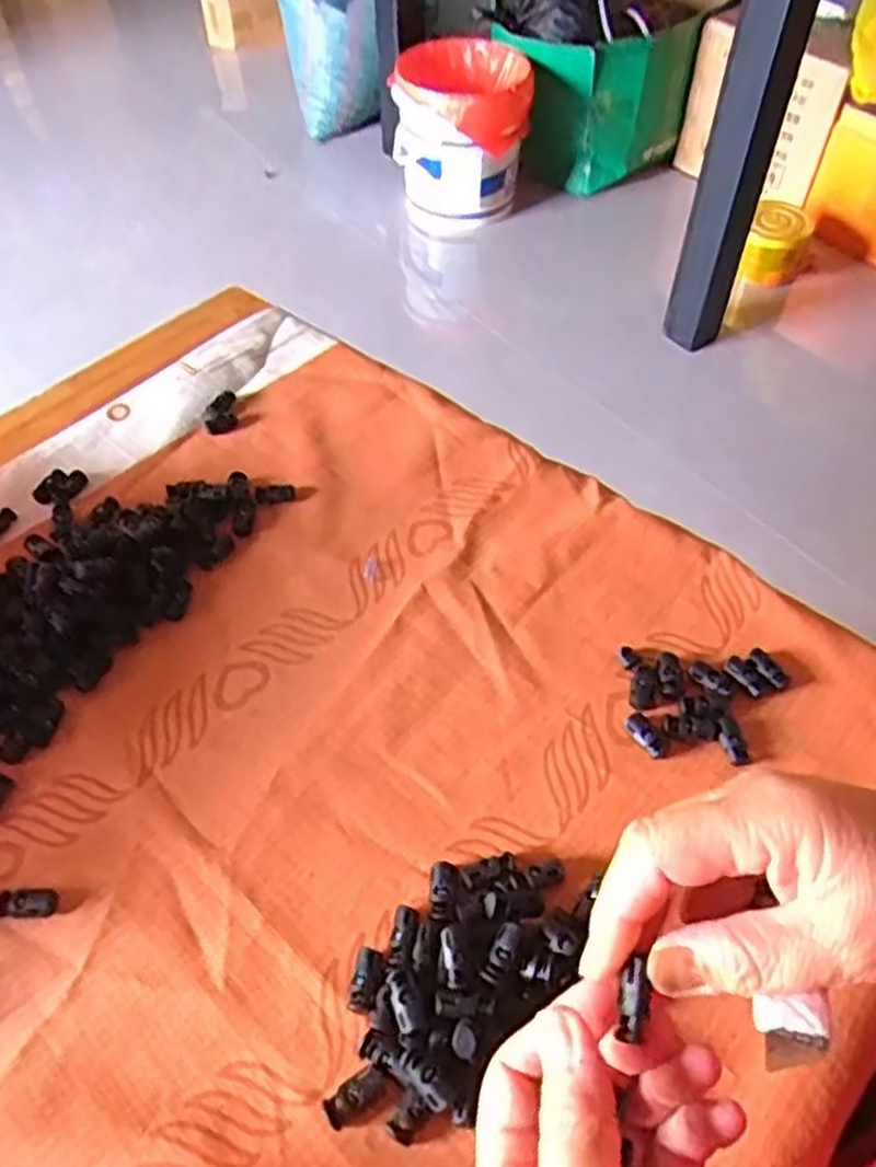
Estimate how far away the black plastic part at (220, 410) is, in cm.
65.1
